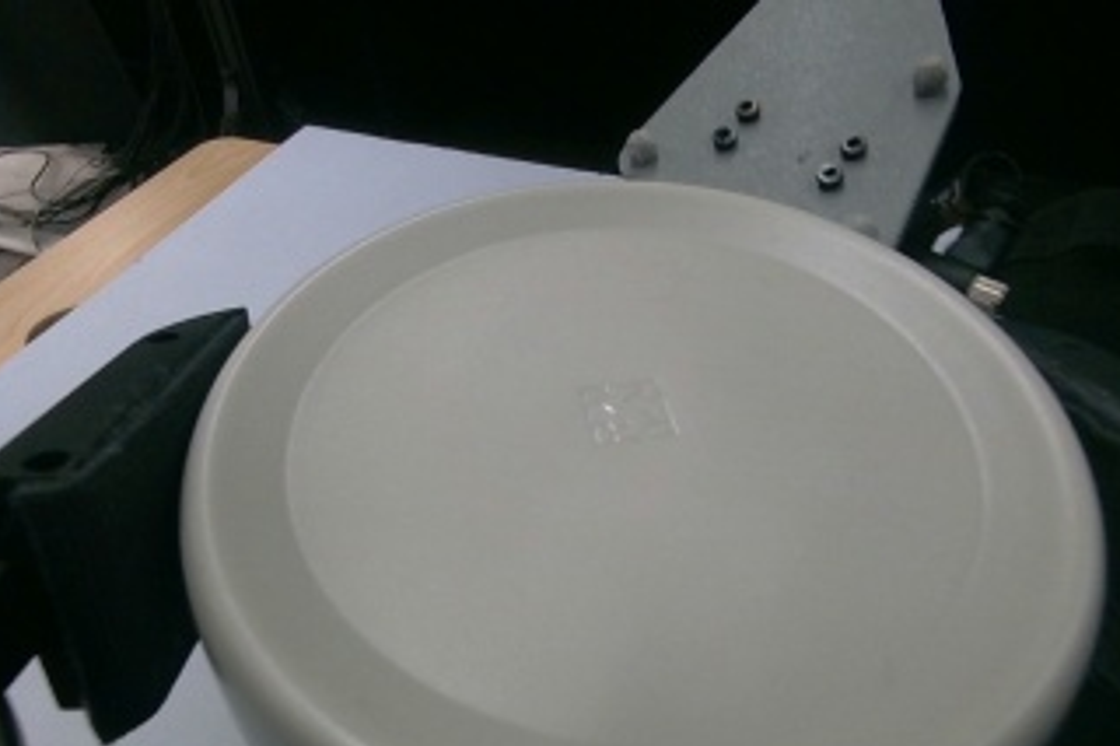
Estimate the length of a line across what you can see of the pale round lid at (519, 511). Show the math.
Physical size ≈ 8.3 cm
Edge pixels: (187, 511), (1097, 511)
Size in pixels = 1097 - 187 = 910 px
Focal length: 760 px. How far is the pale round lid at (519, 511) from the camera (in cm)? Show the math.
Depth = focal length * physical size / size in pixels = 760 * 8.3 / 910 = 6.9 cm
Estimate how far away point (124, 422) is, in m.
0.07
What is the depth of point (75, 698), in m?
0.07
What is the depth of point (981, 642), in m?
0.06
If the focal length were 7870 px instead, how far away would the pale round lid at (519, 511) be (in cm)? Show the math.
Depth = focal length * physical size / size in pixels = 7870 * 8.3 / 910 = 71.8 cm
